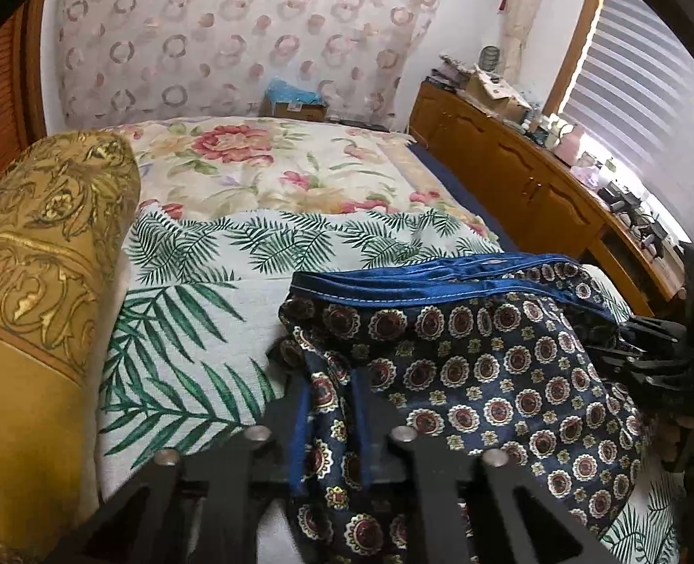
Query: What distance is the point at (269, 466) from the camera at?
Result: 6.5 cm
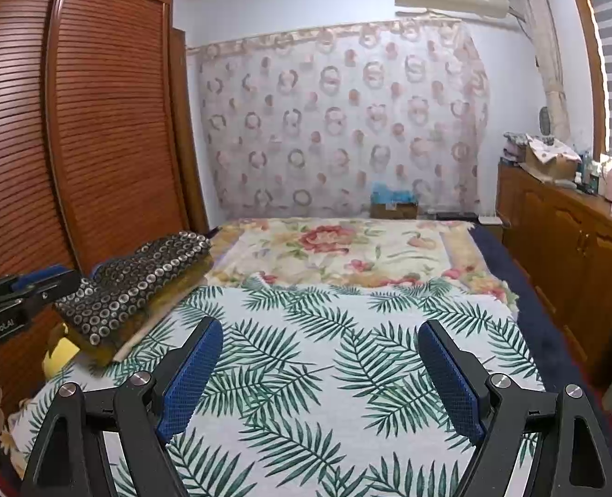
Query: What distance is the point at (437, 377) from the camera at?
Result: 8.8 cm
